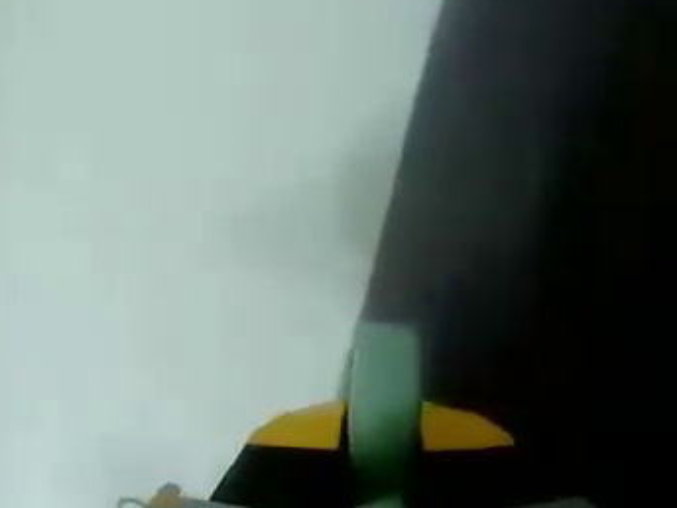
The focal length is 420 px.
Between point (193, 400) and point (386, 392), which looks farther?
point (193, 400)

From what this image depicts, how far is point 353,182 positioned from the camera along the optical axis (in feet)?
2.075

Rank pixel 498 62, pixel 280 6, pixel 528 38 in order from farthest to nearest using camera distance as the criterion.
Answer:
pixel 280 6
pixel 498 62
pixel 528 38

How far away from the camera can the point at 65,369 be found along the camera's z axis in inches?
30.31

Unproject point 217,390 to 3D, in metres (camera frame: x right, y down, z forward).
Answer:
(-0.236, 0.266, 0.752)

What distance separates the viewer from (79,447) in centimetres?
84.1

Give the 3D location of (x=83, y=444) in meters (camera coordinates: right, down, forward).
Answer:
(-0.656, 0.496, 0.834)

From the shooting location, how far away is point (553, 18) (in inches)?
5.46

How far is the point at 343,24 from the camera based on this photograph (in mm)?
565

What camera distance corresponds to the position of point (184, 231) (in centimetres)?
66.7

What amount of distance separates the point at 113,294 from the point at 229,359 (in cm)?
25.5

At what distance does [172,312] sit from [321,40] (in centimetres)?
52.9

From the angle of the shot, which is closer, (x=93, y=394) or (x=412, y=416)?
(x=412, y=416)

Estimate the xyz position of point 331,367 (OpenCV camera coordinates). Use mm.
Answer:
(-14, 202, 723)

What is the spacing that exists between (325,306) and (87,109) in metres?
0.554

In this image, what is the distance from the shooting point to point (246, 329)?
0.710 metres

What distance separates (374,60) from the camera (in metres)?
0.579

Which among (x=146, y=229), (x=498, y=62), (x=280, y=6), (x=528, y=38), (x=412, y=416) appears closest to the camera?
(x=412, y=416)

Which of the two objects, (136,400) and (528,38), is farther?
(136,400)

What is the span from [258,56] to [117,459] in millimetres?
961

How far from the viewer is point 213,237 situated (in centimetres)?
66.8

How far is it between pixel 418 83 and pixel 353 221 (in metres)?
0.237

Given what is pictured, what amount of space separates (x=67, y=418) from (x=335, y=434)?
105.5 centimetres
